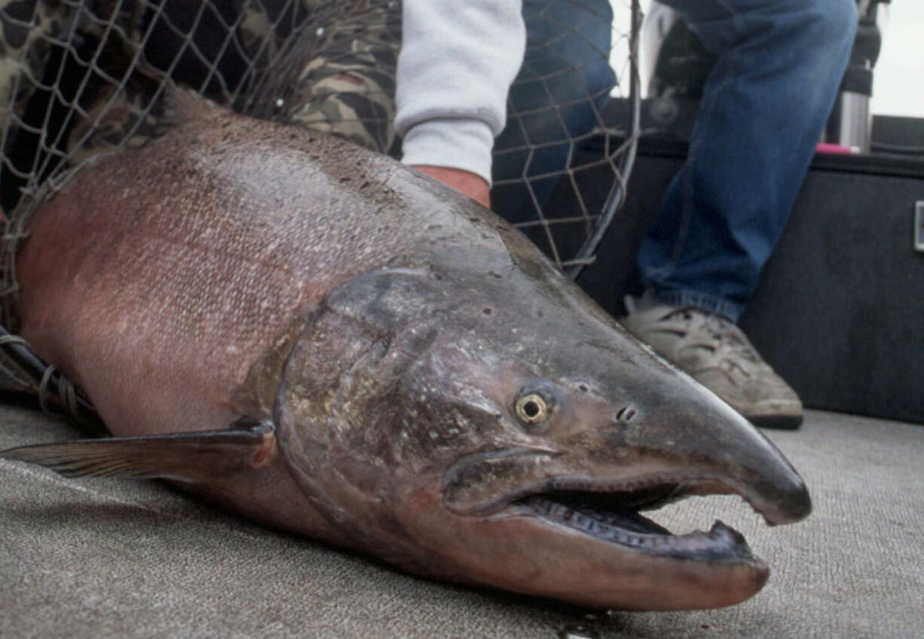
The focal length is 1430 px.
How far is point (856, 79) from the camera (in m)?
1.97
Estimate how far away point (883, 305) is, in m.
1.78
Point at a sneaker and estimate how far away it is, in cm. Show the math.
Location: (716, 360)
Opposite edges: (625, 297), (801, 419)
Size in pixels = √((801 - 625)² + (419 - 297)²) = 214 px
Actual size ≈ 24.0 cm
Distance = focal length × actual size / size in pixels = 1430 × 24.0 / 214 = 160.4 cm
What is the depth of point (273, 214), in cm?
90.4
